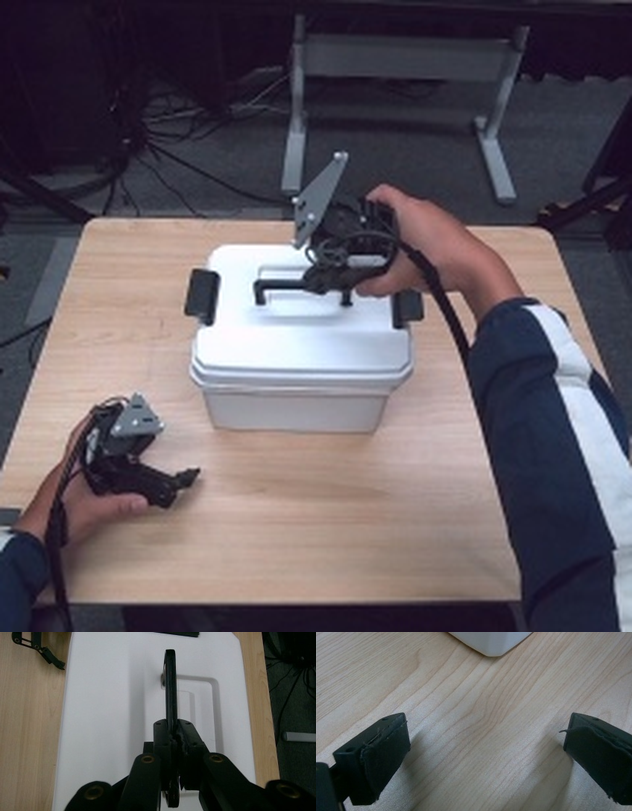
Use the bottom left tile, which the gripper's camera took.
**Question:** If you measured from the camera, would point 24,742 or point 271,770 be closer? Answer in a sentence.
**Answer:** The closer one is point 24,742.

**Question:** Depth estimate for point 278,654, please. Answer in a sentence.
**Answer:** It's about 125.4 centimeters away.

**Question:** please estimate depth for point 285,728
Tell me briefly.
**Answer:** Approximately 122.0 centimeters.

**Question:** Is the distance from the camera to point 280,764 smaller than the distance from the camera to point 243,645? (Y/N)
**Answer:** N

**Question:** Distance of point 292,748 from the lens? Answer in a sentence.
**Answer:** It's 122.3 centimeters away.

